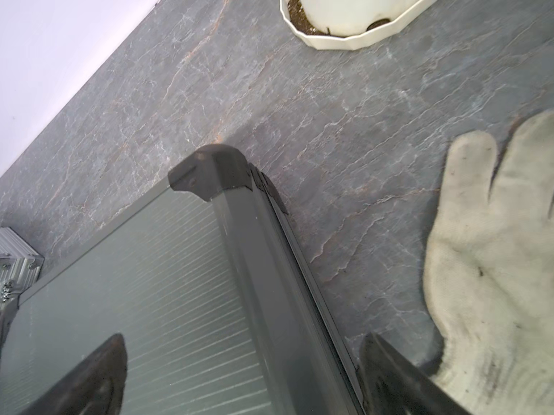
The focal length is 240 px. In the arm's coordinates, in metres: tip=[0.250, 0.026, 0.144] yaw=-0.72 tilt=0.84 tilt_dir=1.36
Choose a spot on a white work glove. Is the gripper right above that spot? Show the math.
White work glove: at (502, 263)
Spot straight below the gripper: (268, 336)
Error right in the picture ≈ 0.118 m
Error up in the picture ≈ 0.035 m
Picture right, in the arm's axes = (cos(yaw), sin(yaw)) = (cos(-0.72), sin(-0.72)) = (0.752, -0.659)
Picture up, in the arm's axes = (-sin(yaw), cos(yaw)) = (0.659, 0.752)
Move = error right × picture right + error up × picture up = 0.118 × (0.752, -0.659) + 0.035 × (0.659, 0.752) = (0.112, -0.051) m
Target = tip + move = (0.250, 0.026) + (0.112, -0.051) = (0.362, -0.025) m
Length of the move = √(0.112² + (-0.051)²) = 0.123 m
Lined up (within 0.02 m)? 0.123 ≥ 0.02, so no
